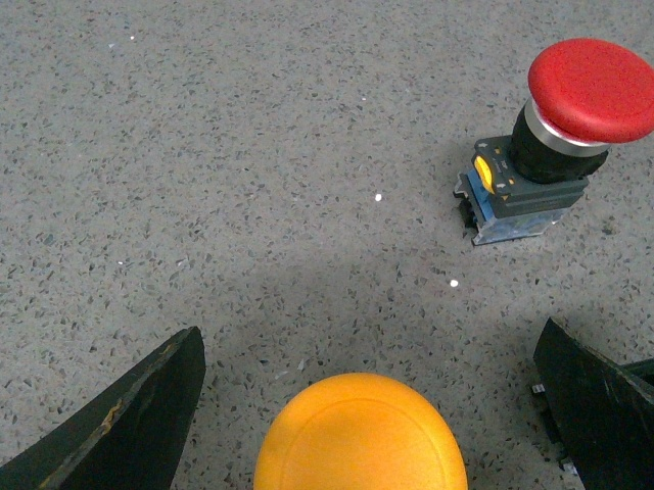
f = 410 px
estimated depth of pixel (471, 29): 239 mm.
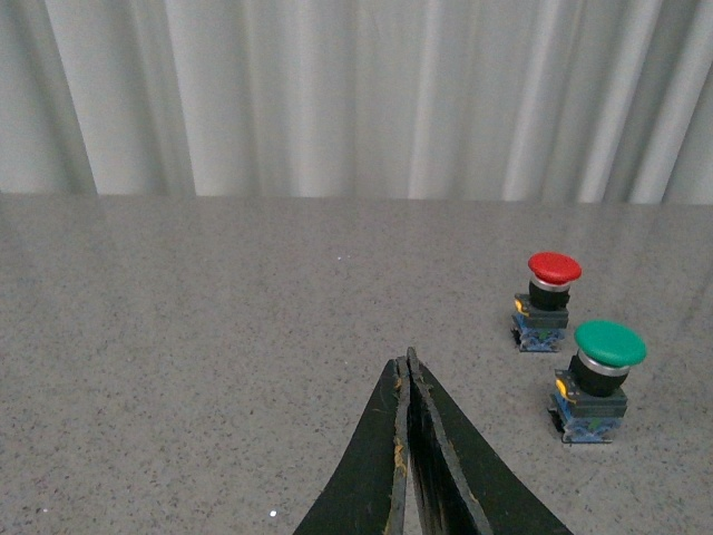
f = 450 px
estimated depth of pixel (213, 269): 480 mm.
